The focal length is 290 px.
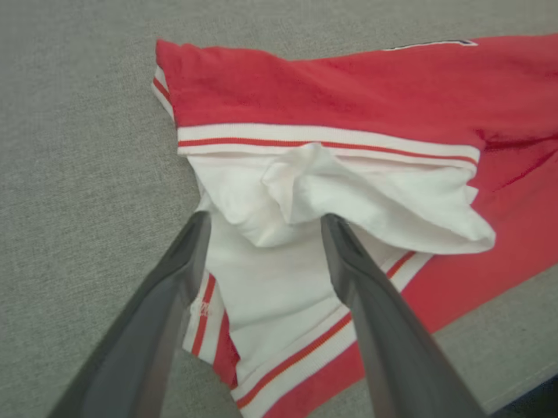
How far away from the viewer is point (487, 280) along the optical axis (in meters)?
0.166

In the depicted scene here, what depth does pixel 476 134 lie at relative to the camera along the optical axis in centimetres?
17.2

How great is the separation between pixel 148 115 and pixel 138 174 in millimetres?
40

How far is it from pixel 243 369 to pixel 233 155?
10.7 centimetres

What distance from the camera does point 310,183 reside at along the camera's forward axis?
128 mm

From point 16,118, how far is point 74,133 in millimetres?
43

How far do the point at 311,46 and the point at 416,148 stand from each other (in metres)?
0.105

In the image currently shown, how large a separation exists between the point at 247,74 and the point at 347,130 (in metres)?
0.065

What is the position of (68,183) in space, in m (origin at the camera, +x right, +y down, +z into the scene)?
(-0.120, -0.014, 0.151)

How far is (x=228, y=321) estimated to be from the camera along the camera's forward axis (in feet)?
0.455

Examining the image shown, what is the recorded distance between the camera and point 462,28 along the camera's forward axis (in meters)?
0.223

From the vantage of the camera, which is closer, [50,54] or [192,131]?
[192,131]

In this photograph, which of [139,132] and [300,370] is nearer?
[300,370]

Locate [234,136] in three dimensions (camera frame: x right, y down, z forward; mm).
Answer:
(-24, -40, 153)

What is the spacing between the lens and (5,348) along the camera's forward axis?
0.126 metres

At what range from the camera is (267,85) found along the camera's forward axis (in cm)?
16.0

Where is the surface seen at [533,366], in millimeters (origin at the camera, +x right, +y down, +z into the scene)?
(141, 87, 163)

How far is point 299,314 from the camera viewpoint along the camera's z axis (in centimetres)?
14.5

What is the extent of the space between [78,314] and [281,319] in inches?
4.03

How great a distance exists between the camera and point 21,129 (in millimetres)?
158

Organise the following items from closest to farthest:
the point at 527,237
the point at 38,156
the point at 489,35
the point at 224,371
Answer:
the point at 224,371
the point at 38,156
the point at 527,237
the point at 489,35

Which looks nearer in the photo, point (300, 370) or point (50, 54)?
point (300, 370)

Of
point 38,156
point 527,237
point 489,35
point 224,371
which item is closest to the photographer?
point 224,371
